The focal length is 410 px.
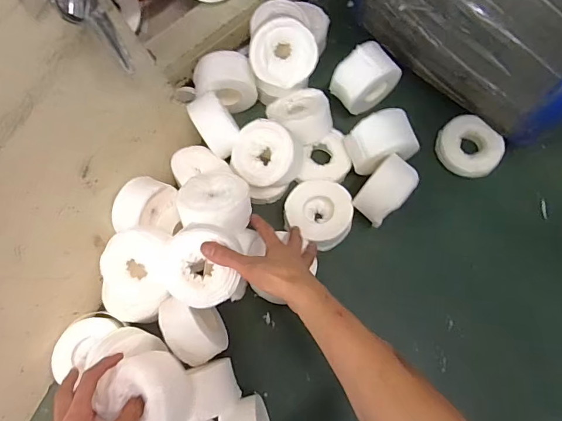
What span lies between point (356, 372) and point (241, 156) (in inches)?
14.29

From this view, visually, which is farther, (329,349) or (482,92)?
(482,92)

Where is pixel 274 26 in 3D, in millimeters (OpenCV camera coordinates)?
(-10, -266, 584)

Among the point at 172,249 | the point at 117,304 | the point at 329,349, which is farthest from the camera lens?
the point at 117,304

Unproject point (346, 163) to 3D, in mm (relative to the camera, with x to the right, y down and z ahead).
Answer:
(102, -74, 635)

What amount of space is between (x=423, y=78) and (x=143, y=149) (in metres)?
0.473

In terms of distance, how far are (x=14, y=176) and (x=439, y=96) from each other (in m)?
0.625

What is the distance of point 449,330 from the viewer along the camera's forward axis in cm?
59.2

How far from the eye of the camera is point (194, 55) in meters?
0.646

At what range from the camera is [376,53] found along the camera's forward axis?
0.624m

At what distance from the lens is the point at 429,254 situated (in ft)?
2.156

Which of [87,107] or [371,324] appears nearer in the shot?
[87,107]

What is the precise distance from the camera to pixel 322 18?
0.712 m

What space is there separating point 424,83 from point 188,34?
0.400m

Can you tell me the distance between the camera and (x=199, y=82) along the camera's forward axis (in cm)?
64.2

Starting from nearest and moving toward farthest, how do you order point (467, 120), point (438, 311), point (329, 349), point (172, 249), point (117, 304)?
point (329, 349) → point (172, 249) → point (117, 304) → point (438, 311) → point (467, 120)

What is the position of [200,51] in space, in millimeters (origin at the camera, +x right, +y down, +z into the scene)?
(-128, -255, 647)

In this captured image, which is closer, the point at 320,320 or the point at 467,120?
the point at 320,320

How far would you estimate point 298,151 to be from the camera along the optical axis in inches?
23.94

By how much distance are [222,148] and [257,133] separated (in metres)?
0.061

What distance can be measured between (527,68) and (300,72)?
12.04 inches

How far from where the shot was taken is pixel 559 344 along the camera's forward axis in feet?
1.908

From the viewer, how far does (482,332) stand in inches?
23.24
